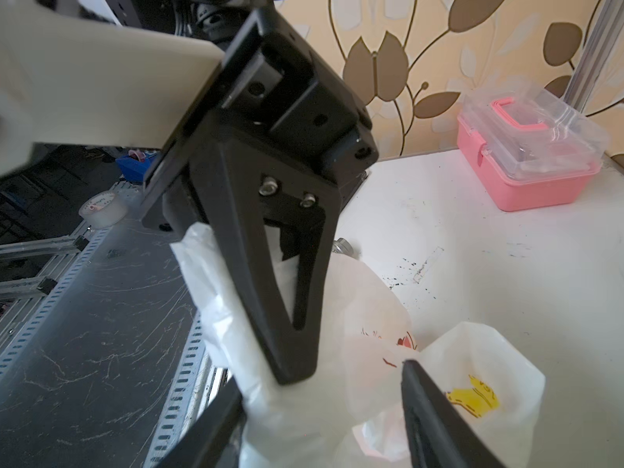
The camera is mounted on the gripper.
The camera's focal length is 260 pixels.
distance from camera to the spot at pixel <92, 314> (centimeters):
55.4
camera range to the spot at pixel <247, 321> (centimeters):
8.8
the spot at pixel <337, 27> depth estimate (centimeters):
54.6
